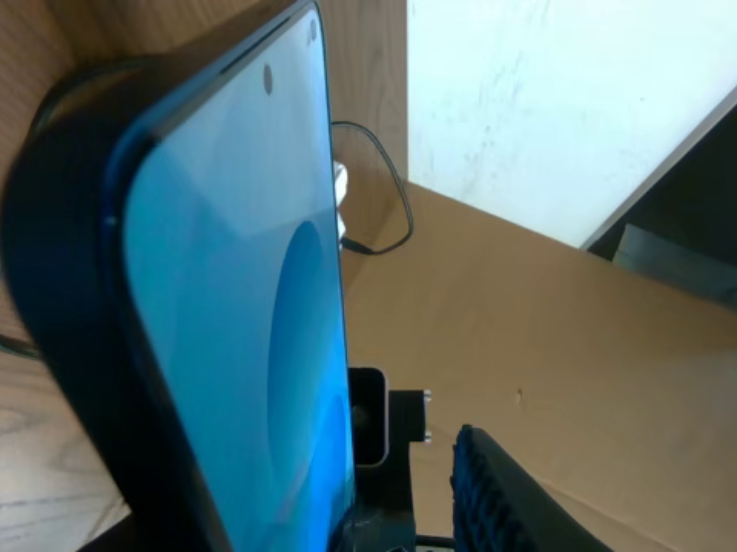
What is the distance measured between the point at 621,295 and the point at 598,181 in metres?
0.280

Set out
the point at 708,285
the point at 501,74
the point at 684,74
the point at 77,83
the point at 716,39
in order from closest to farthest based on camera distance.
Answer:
the point at 77,83
the point at 716,39
the point at 684,74
the point at 501,74
the point at 708,285

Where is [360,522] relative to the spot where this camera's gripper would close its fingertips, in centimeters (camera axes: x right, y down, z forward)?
(0.0, 3.9, 5.1)

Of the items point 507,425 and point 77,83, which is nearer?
point 77,83

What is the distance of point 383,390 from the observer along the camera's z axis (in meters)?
0.218

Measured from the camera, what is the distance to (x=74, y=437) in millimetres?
364

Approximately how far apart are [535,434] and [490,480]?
2.873ft

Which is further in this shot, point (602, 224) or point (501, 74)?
point (602, 224)

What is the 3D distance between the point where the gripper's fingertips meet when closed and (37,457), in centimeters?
34.1

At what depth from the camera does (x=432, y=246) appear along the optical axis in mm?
968

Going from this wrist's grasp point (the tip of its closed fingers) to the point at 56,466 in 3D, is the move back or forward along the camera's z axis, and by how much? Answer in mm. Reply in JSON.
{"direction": "forward", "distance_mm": 263}

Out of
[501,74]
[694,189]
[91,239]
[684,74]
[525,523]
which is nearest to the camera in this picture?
[91,239]

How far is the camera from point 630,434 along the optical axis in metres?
0.852

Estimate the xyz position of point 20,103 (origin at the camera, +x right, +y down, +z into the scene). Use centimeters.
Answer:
(-15.4, -7.6, 21.7)

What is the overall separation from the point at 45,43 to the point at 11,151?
0.165ft

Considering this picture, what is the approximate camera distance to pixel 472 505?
0.085 metres

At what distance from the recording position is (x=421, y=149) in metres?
0.869

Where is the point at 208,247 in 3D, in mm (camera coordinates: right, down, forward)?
(-14, -3, 44)

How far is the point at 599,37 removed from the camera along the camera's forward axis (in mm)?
509

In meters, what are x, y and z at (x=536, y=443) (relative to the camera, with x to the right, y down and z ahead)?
(0.291, 0.292, 0.865)

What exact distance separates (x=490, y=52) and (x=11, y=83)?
51.8 cm

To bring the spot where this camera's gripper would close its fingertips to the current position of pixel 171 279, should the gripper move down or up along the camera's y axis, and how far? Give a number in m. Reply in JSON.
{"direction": "up", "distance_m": 0.034}

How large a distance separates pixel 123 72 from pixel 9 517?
308 mm

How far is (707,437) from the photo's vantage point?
0.835 meters

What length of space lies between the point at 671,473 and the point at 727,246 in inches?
15.30

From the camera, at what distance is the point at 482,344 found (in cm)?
91.7

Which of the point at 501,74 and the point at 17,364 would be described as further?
the point at 501,74
